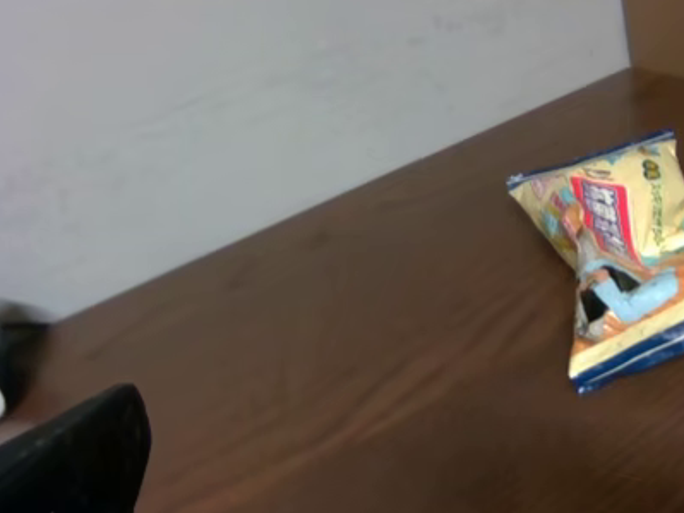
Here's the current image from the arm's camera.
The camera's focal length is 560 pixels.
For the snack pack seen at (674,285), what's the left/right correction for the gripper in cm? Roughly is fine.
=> right 14 centimetres
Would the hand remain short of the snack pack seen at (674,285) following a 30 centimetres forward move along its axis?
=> no
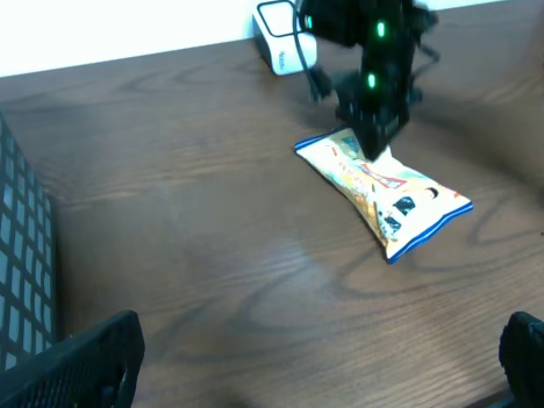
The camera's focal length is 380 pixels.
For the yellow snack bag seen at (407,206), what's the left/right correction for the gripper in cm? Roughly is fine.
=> right 11 centimetres
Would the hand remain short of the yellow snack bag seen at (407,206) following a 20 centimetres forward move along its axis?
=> yes
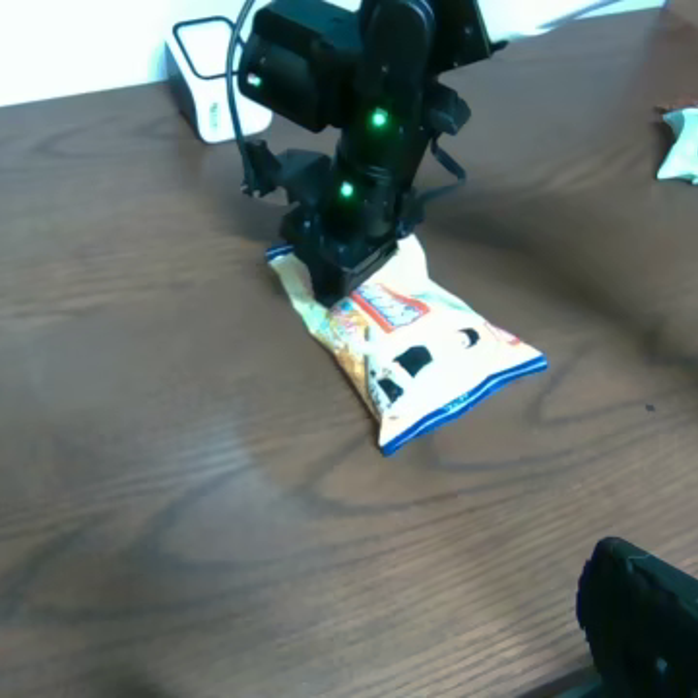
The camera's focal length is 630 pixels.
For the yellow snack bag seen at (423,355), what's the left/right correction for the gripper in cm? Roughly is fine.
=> right 11 centimetres
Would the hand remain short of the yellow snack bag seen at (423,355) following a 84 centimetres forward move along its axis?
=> no
